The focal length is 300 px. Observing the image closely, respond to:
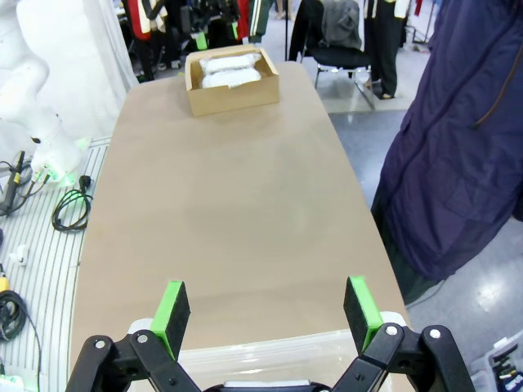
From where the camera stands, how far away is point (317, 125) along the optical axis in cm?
72.9

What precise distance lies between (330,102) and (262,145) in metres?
1.840

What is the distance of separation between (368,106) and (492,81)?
2.084 m

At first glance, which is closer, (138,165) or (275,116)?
(138,165)

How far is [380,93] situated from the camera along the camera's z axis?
2331 millimetres

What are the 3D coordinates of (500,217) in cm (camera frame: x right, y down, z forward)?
(45.2, 3.0, 43.4)

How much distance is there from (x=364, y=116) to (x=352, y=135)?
0.913 ft

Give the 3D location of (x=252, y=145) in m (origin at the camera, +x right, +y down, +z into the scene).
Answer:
(-0.021, -0.131, 0.692)

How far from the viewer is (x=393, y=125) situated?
6.921 feet

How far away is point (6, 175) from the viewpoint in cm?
87.2

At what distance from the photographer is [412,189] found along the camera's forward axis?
58.5cm

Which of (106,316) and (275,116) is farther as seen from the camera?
(275,116)

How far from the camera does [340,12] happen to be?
1.913 m

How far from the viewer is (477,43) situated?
33.3cm

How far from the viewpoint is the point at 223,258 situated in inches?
20.50

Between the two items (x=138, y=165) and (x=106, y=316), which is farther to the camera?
(x=138, y=165)

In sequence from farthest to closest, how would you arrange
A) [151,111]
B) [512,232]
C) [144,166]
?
[512,232] → [151,111] → [144,166]

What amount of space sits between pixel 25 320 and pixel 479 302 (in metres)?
1.919

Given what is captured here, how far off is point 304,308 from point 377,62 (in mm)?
2333

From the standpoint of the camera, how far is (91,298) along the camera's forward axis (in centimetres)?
47.6

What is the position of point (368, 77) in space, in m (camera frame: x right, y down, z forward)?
(1.014, -1.181, 2.556)

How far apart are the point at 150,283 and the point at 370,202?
146.6 centimetres

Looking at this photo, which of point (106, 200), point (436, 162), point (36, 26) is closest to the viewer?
point (436, 162)
